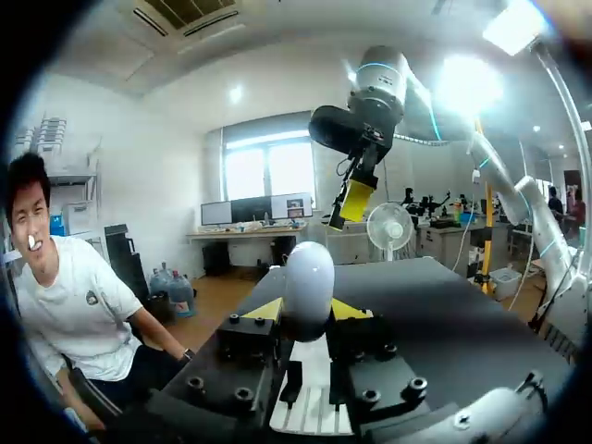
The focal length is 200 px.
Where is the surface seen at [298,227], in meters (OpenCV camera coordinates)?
(-0.078, 0.010, 2.405)

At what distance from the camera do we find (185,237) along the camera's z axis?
8.256 ft

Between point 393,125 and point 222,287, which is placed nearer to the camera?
point 393,125

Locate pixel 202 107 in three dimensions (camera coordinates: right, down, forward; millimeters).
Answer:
(-1501, -1738, 2174)

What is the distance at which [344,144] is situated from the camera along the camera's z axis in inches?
9.54

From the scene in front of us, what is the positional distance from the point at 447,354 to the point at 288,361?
27.0cm

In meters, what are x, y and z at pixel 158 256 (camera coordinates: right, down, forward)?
(-1.863, 0.388, 1.956)

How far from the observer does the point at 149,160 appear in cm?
180.8

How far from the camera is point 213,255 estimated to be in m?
2.962

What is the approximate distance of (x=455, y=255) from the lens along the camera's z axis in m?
1.270

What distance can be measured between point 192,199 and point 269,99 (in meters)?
1.931

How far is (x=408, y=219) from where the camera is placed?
117.4 centimetres

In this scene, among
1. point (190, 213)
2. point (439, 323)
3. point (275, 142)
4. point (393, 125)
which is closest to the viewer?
point (393, 125)

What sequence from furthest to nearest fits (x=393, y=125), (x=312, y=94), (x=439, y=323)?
(x=312, y=94), (x=439, y=323), (x=393, y=125)

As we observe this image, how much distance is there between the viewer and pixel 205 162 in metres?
3.060

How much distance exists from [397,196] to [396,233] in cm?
185.3

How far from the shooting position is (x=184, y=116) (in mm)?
2228

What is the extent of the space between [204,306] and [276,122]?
2.890 metres

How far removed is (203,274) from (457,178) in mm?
4501

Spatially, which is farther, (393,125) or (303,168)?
(303,168)

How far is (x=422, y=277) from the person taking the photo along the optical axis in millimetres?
524

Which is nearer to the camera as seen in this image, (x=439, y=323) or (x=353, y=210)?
(x=353, y=210)

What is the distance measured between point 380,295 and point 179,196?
2909 millimetres
